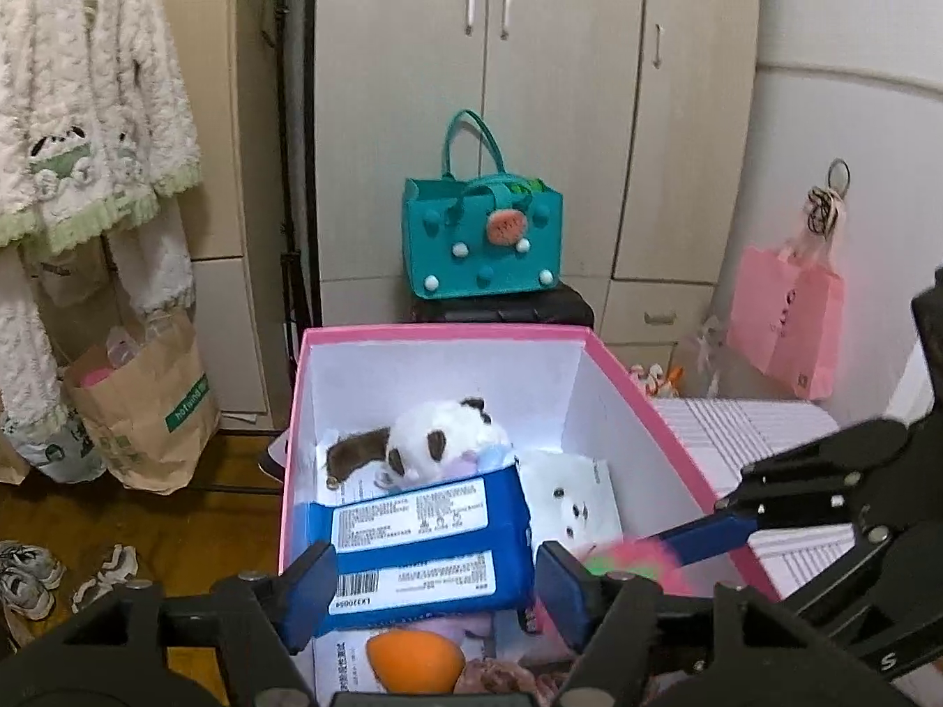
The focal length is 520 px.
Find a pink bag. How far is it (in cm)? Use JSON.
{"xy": [790, 293], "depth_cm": 88.6}
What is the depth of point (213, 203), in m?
1.039
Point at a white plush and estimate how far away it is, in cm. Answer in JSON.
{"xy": [464, 429], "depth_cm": 32.8}
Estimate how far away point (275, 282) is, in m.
1.290
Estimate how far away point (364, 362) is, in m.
0.357
